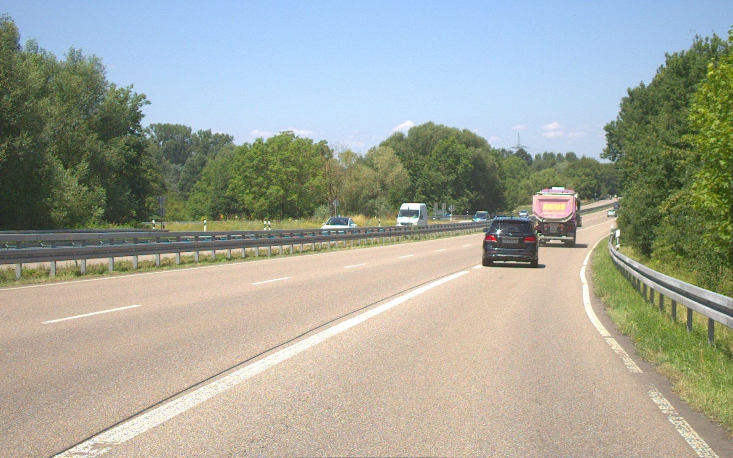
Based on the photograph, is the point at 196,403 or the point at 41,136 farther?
the point at 41,136

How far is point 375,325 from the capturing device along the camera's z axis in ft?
59.7

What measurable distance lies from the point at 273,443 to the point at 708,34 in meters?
52.3

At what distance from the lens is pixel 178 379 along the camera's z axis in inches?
458

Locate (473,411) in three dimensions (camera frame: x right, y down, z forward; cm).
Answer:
(85, 145, 1025)

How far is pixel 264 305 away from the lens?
2124 centimetres

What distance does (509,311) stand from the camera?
71.8ft

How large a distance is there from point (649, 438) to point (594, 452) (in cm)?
77

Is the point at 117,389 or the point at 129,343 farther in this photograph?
the point at 129,343

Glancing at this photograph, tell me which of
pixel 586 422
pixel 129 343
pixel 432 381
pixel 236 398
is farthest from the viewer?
pixel 129 343

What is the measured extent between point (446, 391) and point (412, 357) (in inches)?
106

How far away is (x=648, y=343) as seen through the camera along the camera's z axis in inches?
590

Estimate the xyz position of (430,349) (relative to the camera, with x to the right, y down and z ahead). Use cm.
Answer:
(76, 143, 1499)

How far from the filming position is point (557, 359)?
1440 cm

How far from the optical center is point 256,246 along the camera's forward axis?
1932 inches

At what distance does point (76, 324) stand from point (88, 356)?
372 cm

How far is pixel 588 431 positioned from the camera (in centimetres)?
952

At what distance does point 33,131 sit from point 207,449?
198 feet

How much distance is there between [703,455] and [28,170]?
58051 millimetres

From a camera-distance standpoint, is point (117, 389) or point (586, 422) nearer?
point (586, 422)

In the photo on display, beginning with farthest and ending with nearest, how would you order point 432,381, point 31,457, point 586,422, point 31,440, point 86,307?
point 86,307 > point 432,381 > point 586,422 > point 31,440 > point 31,457

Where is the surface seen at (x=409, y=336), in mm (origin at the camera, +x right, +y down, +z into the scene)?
(569, 1414, 16616)

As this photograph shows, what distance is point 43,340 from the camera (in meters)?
14.9
